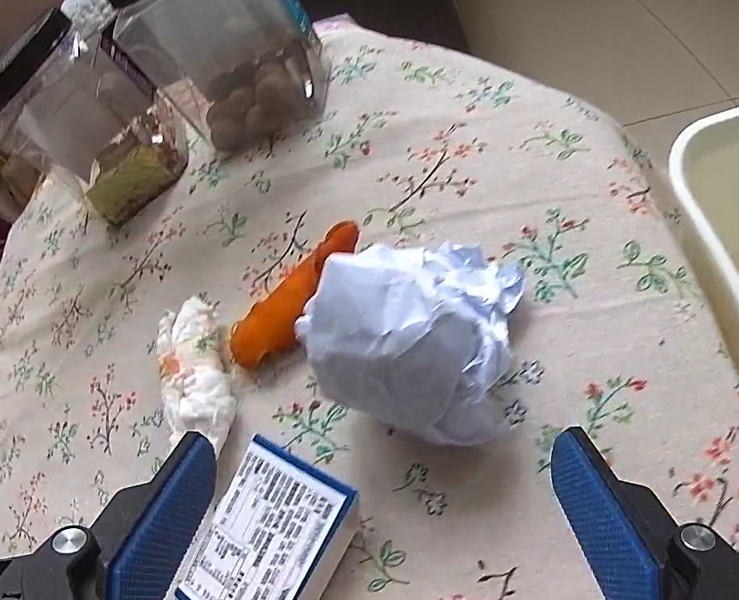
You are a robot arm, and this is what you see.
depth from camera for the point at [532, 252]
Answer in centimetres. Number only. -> 21.4
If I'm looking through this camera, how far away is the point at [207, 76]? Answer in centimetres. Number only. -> 28.0
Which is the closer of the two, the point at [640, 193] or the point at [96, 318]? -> point at [640, 193]
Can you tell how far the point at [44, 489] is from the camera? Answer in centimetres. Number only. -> 27.1
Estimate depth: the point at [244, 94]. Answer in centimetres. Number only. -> 30.0
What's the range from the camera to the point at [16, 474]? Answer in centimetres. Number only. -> 29.1
